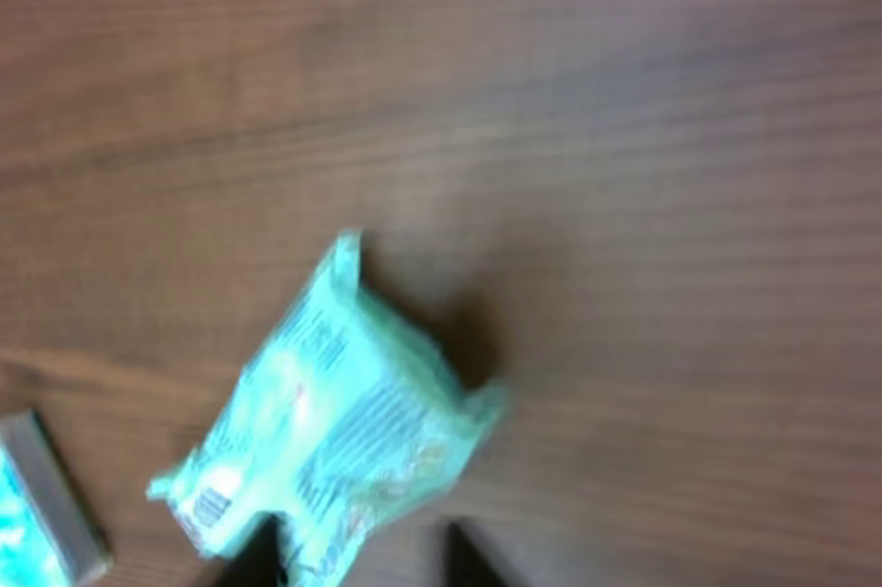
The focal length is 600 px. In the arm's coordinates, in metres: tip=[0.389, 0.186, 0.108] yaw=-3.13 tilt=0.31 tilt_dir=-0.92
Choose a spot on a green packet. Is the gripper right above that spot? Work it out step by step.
Green packet: pixel (350, 428)
Spot straight below the gripper: (417, 408)
Offset right in the image ≈ -0.020 m
Offset up in the image ≈ -0.010 m
Image right, in the arm's axes = (cos(yaw), sin(yaw)) = (cos(-3.13), sin(-3.13)) = (-1.000, -0.012)
Image up, in the arm's axes = (-sin(yaw), cos(yaw)) = (0.012, -1.000)
Move = offset right * image right + offset up * image up = -0.020 * (-1.000, -0.012) + (-0.010) * (0.012, -1.000) = (0.020, 0.010) m
New position = tip + move = (0.389, 0.186) + (0.020, 0.010) = (0.409, 0.196) m
Distance to move = sqrt(0.020^2 + 0.010^2) = 0.022 m
Lined up (within 0.02 m)? 0.022 >= 0.02, so no
